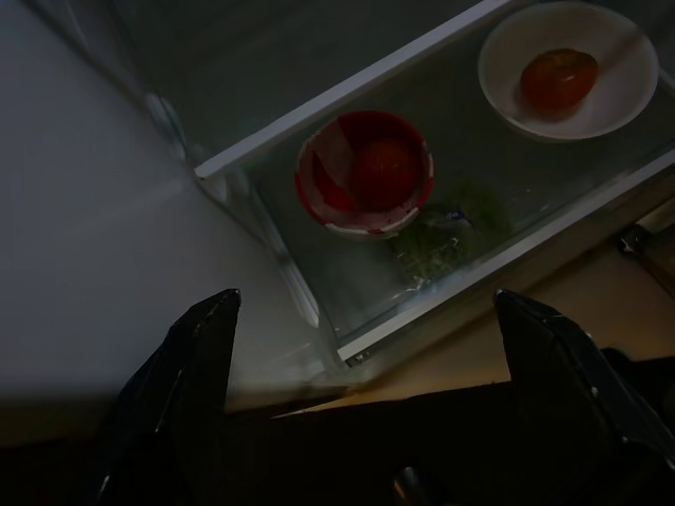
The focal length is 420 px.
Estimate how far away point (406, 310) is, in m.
0.414
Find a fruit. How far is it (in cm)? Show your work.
Pixel: (561, 76)
Edges: (538, 57), (580, 99)
Apparent span = sqrt((580 - 538)**2 + (99 - 57)**2) = 59 px
Physical span ~ 5.9 cm
Depth = focal length * physical span / apparent span = 420 * 5.9 / 59 = 42.0 cm
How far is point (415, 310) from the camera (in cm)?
41.1
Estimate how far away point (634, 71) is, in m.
0.394
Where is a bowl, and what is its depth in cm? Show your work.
Pixel: (589, 28)
Edges: (478, 71), (657, 71)
Apparent span = 657 - 478 = 179 px
Physical span ~ 16.0 cm
Depth = focal length * physical span / apparent span = 420 * 16.0 / 179 = 37.5 cm
